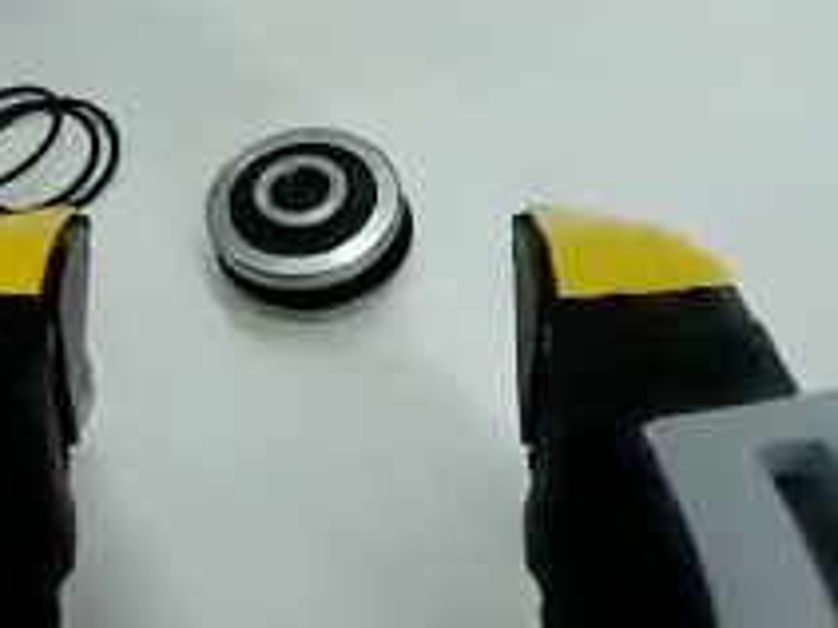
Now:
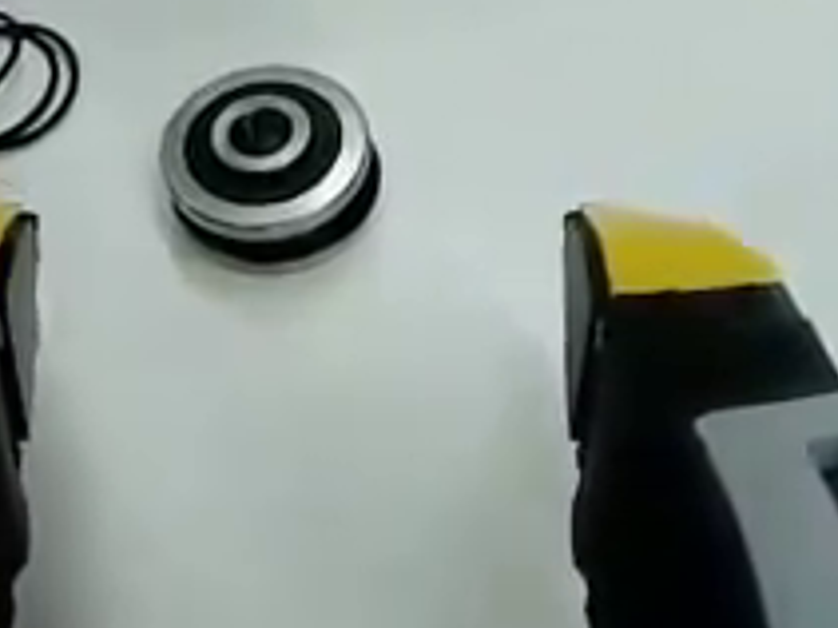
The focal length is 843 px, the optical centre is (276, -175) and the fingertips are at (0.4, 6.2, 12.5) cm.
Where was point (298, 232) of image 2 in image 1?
[336, 281]
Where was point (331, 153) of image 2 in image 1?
[366, 208]
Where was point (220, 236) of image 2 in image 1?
[262, 285]
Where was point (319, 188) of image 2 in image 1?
[355, 240]
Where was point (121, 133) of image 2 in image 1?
[164, 193]
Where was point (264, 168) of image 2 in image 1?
[304, 223]
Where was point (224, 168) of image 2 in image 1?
[266, 223]
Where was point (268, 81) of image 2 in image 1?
[306, 142]
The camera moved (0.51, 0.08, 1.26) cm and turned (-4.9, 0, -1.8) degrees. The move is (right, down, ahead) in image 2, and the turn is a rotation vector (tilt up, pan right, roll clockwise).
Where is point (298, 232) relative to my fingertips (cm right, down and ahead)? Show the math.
Same point in image 1: (336, 281)
Lens distortion: too large to triangulate
Depth ≈ 14.6 cm
Right of the camera ≈ 0.4 cm
Down from the camera ≈ 7.7 cm
Offset = (right, down, depth) − fingertips = (0.4, 7.7, 14.6) − (0.4, 6.2, 12.5) = (0.0, 1.5, 2.1) cm
Between the fingers? no
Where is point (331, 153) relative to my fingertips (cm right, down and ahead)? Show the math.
Same point in image 1: (366, 208)
Lens distortion: too large to triangulate
Depth ≈ 15.6 cm
Right of the camera ≈ 1.1 cm
Down from the camera ≈ 6.4 cm
Offset = (right, down, depth) − fingertips = (1.1, 6.4, 15.6) − (0.4, 6.2, 12.5) = (0.7, 0.2, 3.1) cm
Between the fingers? no
